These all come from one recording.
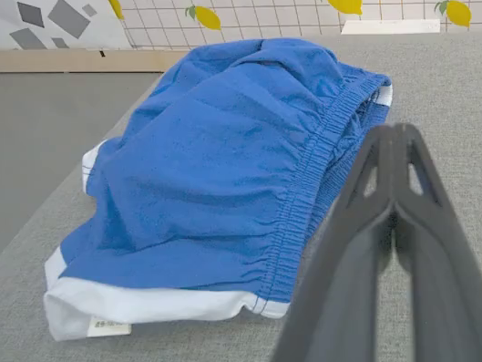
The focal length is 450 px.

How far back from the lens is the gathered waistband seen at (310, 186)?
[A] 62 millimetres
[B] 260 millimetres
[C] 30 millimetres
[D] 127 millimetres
[B]
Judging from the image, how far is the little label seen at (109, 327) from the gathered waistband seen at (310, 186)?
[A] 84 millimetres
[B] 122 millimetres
[B]
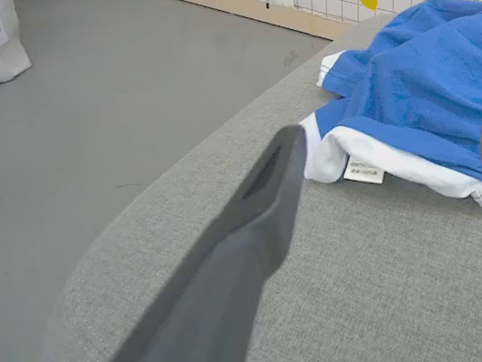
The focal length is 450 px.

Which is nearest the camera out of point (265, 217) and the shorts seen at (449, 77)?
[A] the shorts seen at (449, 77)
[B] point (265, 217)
[B]
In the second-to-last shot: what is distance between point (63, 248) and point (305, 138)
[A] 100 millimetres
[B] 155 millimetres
[B]
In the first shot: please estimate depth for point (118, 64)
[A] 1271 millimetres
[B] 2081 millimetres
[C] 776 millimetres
[A]
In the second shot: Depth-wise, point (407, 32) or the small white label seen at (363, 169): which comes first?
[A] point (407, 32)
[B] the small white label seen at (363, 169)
[B]
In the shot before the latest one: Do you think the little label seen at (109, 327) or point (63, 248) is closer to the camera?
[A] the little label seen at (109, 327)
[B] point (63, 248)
[A]
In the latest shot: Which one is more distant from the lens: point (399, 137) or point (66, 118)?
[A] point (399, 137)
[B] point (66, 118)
[B]
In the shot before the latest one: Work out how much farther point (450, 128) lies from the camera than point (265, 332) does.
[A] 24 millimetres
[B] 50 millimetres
[B]
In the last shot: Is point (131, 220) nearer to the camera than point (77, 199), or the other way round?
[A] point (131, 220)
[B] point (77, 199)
[A]
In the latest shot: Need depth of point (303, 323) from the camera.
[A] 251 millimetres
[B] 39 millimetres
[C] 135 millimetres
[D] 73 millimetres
[A]
